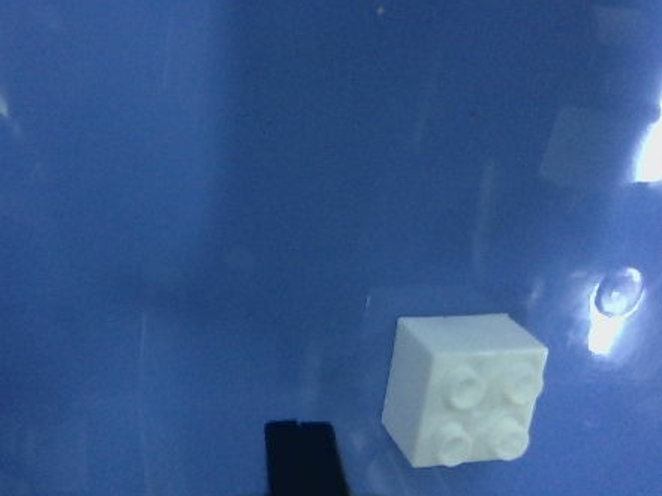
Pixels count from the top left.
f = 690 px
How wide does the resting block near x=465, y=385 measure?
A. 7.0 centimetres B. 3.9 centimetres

B.

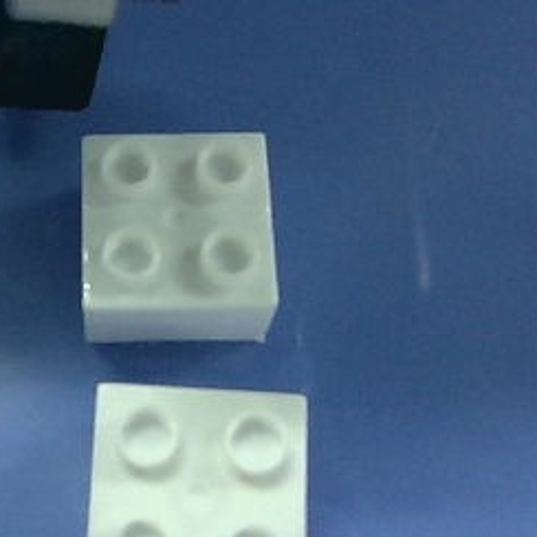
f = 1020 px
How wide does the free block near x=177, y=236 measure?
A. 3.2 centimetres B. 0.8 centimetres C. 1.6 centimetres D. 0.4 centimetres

A.

